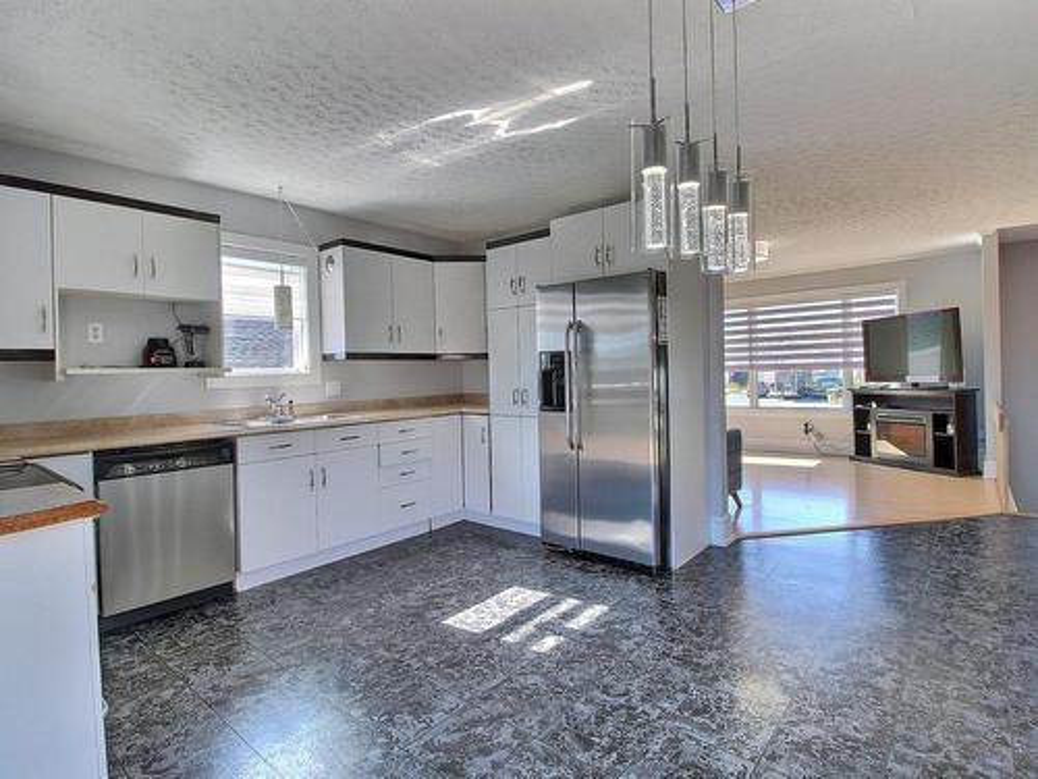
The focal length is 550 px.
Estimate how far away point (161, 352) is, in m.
3.388
